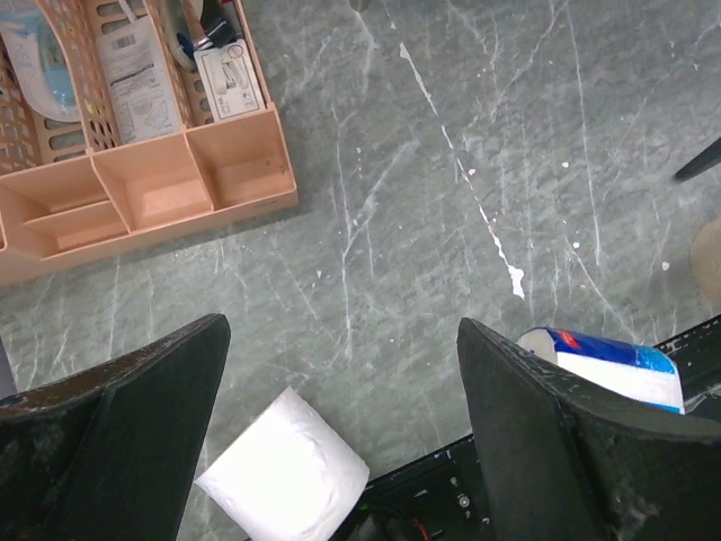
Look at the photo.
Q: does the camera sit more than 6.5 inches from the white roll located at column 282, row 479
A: yes
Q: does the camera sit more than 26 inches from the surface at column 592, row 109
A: no
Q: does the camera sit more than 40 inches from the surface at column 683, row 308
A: no
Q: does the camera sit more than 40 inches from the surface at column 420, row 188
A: no
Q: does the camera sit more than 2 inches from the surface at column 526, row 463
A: yes
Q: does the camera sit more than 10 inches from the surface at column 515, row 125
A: yes
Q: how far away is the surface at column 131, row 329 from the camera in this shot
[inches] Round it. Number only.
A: 17
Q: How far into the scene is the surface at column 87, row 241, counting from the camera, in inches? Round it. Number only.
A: 17
